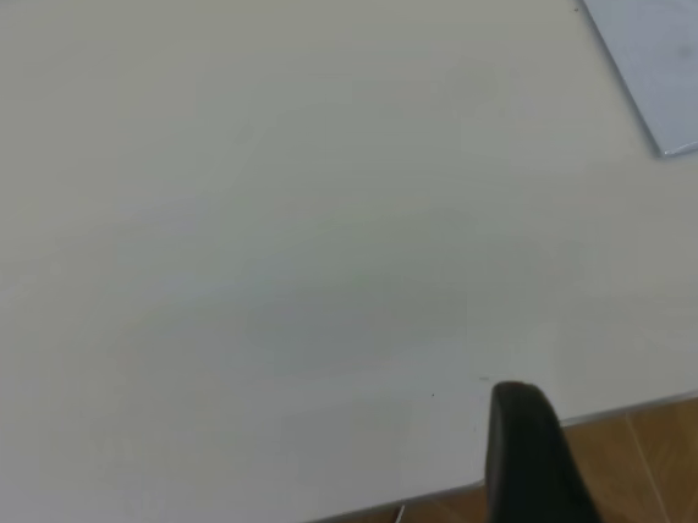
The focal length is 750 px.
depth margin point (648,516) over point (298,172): 71.1 centimeters.
